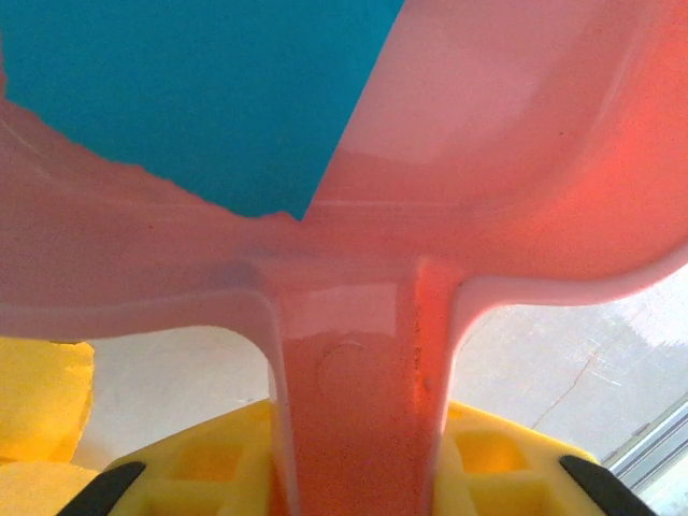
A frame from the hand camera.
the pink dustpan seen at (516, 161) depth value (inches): 3.6
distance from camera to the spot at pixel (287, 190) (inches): 3.3
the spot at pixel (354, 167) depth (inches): 3.4
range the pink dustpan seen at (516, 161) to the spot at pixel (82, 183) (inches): 3.4
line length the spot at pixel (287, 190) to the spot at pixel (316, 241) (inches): 0.6
